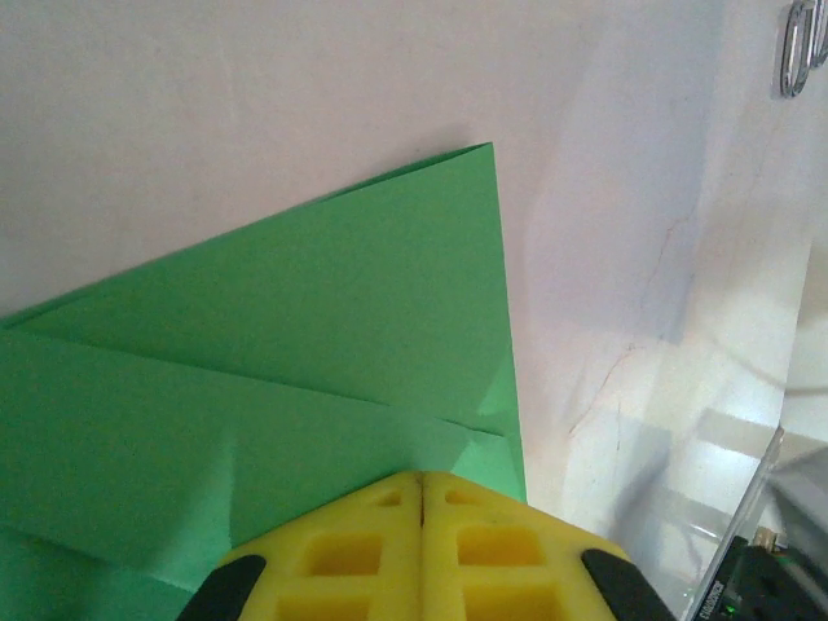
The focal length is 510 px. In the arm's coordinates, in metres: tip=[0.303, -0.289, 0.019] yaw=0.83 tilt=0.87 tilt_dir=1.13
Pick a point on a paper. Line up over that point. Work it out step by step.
Paper: at (298, 349)
Where the gripper would land: (410, 492)
Gap right in the picture ≈ -0.023 m
Gap up in the picture ≈ 0.034 m
Picture right, in the arm's axes = (cos(yaw), sin(yaw)) = (cos(0.83), sin(0.83)) = (0.675, 0.738)
Picture up, in the arm's axes = (-sin(yaw), cos(yaw)) = (-0.738, 0.675)
Move = gap right × picture right + gap up × picture up = -0.023 × (0.675, 0.738) + 0.034 × (-0.738, 0.675) = (-0.041, 0.006) m
New position = tip + move = (0.303, -0.289) + (-0.041, 0.006) = (0.262, -0.283) m
Distance to move = √((-0.041)² + 0.006²) = 0.041 m
Lined up to begin with (within 0.02 m)? 0.041 ≥ 0.02, so no
